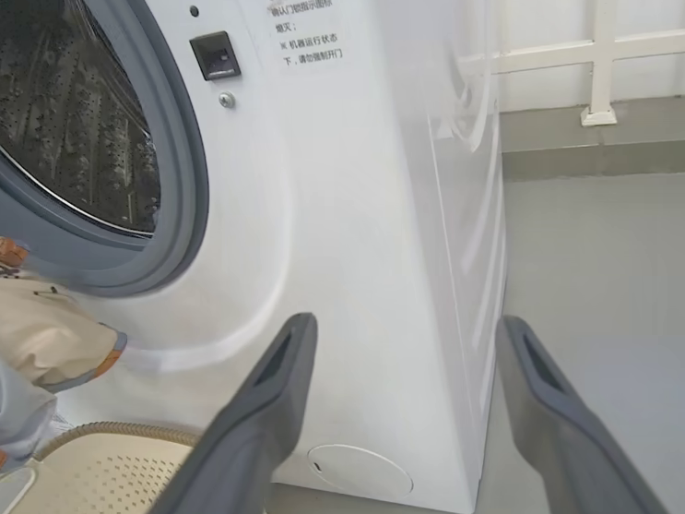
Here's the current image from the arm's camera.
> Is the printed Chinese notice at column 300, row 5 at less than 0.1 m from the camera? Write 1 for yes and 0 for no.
0
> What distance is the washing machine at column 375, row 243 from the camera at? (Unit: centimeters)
Around 24.9 cm
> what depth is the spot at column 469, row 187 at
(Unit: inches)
Around 14.0 in
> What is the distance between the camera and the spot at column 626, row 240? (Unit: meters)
Around 0.699 m
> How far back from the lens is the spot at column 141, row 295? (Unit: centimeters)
Around 39.5 cm
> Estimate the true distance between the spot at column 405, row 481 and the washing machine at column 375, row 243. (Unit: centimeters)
Around 26.2 cm
